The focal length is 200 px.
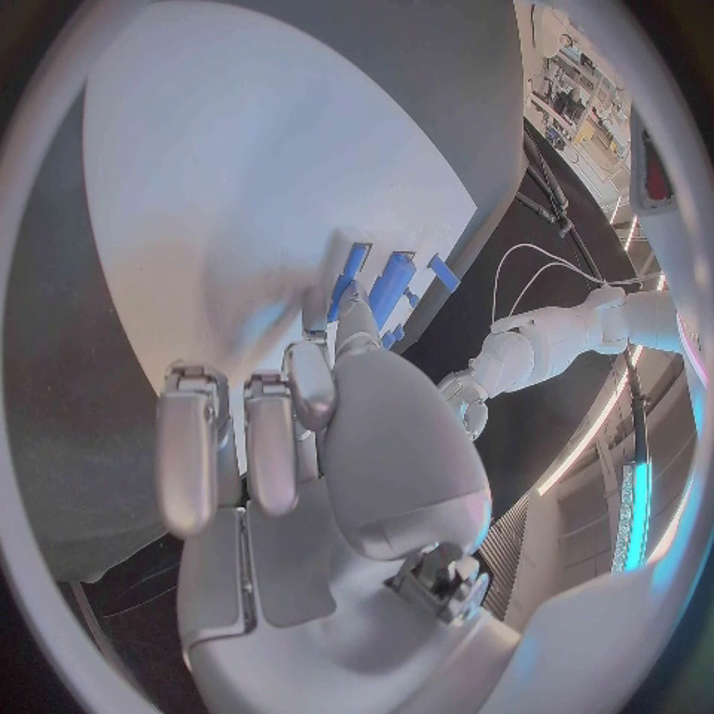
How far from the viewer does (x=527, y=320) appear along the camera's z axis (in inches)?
11.25

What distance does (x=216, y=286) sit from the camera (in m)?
0.07

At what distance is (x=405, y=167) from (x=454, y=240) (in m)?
0.21

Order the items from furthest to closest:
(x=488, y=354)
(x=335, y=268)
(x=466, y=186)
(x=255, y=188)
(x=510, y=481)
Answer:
(x=510, y=481) → (x=488, y=354) → (x=466, y=186) → (x=335, y=268) → (x=255, y=188)

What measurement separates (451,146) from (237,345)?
197 millimetres

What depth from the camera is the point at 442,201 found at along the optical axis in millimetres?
162

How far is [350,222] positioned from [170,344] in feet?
0.36

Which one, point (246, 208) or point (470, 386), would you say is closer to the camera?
point (246, 208)

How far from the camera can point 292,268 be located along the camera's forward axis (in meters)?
0.10

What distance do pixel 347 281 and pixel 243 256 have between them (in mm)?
66

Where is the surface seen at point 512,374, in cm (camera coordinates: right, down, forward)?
(27.7, 2.5, 27.5)

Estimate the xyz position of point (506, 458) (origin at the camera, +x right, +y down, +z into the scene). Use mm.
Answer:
(822, 433, 809)

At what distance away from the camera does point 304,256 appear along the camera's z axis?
0.10 metres

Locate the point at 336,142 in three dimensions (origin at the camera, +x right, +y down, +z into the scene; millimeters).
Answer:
(-6, -74, 68)

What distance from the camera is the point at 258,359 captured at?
5.14 inches

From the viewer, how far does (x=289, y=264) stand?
98 millimetres

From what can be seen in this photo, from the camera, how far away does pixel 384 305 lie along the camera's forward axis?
0.15 m

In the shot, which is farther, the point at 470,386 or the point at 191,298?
the point at 470,386

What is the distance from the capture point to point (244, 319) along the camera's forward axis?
10.0 centimetres

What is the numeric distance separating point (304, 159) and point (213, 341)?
8.3 cm

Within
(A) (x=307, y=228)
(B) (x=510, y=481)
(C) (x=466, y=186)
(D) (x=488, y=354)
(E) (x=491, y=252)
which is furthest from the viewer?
(B) (x=510, y=481)

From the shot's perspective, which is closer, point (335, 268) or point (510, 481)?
point (335, 268)

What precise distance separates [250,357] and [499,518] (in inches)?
56.20
